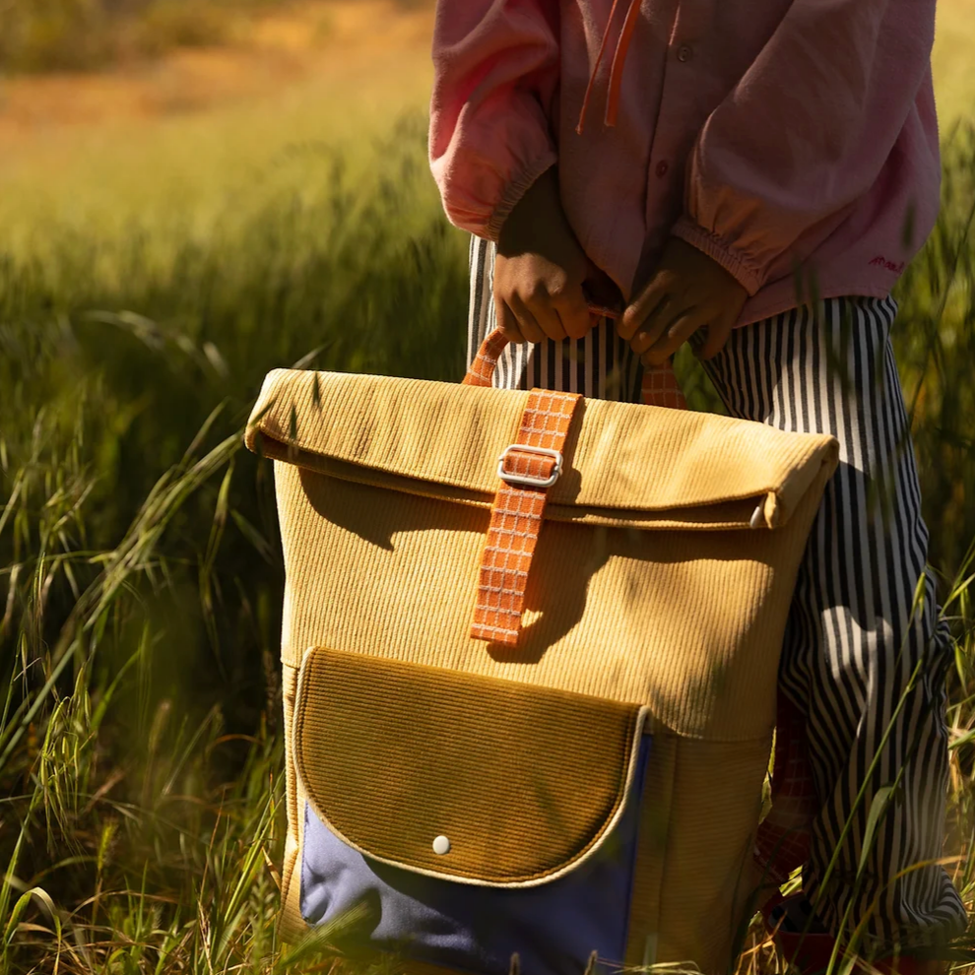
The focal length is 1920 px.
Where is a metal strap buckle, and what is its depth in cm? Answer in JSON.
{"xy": [529, 477], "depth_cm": 109.7}
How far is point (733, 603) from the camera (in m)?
1.059
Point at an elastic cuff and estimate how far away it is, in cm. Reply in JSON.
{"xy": [719, 253], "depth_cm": 111.4}
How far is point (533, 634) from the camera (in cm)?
109.0
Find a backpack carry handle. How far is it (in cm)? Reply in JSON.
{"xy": [652, 375], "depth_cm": 119.5}
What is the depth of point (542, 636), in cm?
108.9
